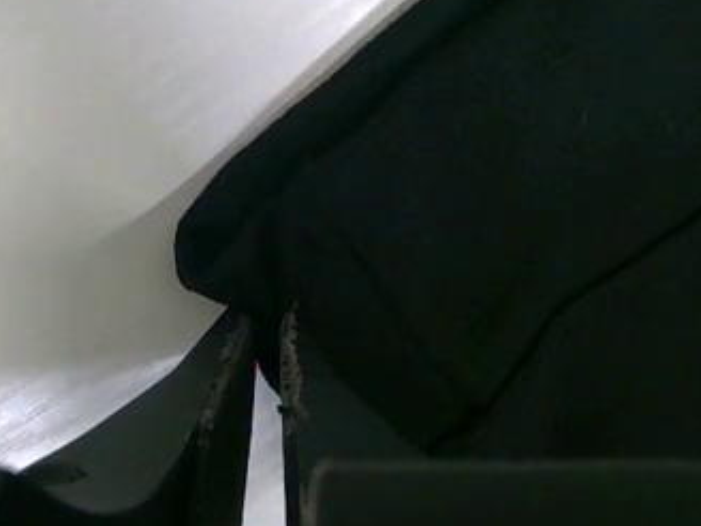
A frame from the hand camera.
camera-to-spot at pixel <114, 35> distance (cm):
12.2
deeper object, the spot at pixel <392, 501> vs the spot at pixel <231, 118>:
spot at pixel <231, 118>
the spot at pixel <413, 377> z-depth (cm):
17.0
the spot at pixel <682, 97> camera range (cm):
17.4
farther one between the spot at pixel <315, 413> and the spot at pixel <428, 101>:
spot at pixel <428, 101>
